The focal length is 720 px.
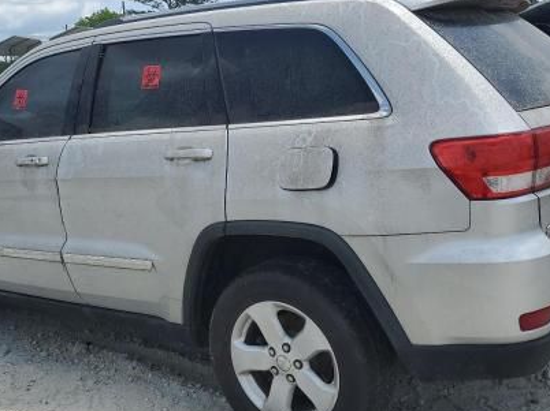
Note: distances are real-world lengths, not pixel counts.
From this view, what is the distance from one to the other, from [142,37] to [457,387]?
2.23 metres

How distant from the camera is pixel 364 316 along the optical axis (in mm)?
2717

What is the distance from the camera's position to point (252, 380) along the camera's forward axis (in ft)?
9.85

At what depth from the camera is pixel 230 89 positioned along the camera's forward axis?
3023mm

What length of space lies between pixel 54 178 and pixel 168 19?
37.4 inches

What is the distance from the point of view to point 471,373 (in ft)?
8.39

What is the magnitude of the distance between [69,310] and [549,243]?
2384 millimetres

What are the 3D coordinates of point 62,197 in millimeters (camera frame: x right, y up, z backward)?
(-1034, 40, -3491)

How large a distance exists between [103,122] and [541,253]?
206 centimetres

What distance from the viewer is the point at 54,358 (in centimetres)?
409

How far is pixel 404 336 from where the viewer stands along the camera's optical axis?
2.59 metres

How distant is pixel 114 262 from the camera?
3.32 meters

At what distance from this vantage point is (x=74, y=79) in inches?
142

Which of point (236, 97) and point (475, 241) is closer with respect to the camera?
point (475, 241)

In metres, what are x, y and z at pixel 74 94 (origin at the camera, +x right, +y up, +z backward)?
(-1.00, 0.55, -3.58)

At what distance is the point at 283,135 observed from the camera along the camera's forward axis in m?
2.78

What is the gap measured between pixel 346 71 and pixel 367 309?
2.95 feet

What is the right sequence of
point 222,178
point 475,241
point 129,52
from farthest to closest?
point 129,52 → point 222,178 → point 475,241

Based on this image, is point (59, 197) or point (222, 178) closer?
point (222, 178)

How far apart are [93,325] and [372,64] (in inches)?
78.1

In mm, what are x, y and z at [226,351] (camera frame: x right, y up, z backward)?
(-203, -609, -3004)

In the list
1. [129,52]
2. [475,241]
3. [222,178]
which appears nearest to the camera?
[475,241]

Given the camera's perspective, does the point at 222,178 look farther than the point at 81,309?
No
